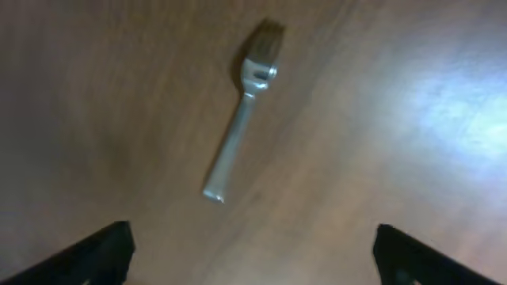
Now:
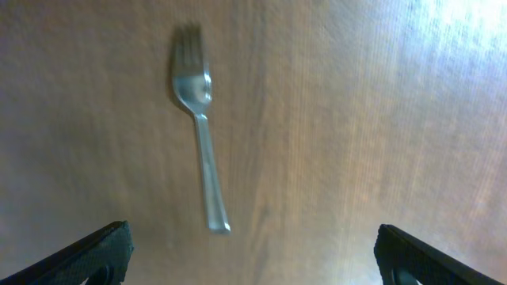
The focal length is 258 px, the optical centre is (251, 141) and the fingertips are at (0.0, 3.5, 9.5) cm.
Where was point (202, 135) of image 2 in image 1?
[242, 112]
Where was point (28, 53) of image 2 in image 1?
out of view
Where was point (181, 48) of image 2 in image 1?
[263, 36]
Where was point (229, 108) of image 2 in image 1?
[273, 101]
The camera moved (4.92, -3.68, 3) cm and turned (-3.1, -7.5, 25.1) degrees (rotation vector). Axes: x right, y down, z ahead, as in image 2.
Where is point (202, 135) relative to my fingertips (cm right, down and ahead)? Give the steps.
Match in image 1: (242, 112)
Lens distortion: small
Without the rotation = (242, 112) rotated by (3.1, 7.5, -25.1) degrees = (260, 97)
Disparity in x = 260 − 202 = 58 px
Pixels from centre = 260 − 251 = 9 px
Depth = (focal length × move right − pixels from centre × move ahead) / disparity = (258 × 4.92 − 9 × 3) / 58 = (1269.36 − 27) / 58 = 1242.36 / 58 = 21.4 cm
Right of the camera = (x − centre x) × depth / focal length = (202 − 251) × 21.4 / 258 = -4.1 cm
Down from the camera = (y − centre y) × depth / focal length = (135 − 141) × 21.4 / 258 = -0.5 cm
Offset = (right, down, depth) − fingertips = (-4.1, -0.5, 21.4) − (0.0, 3.5, 9.5) = (-4.1, -4.0, 11.9) cm
Would closing now pinch that exact spot? no
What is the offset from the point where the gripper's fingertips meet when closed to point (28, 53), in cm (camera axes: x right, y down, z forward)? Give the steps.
Match in image 1: out of view, so can't triangulate
Depth by eye ≈ 21.1 cm
Right of the camera ≈ -18.4 cm
Down from the camera ≈ -7.3 cm
Offset = (right, down, depth) − fingertips = (-18.4, -7.3, 21.1) − (0.0, 3.5, 9.5) = (-18.4, -10.8, 11.6) cm
Would closing now pinch that exact spot? no
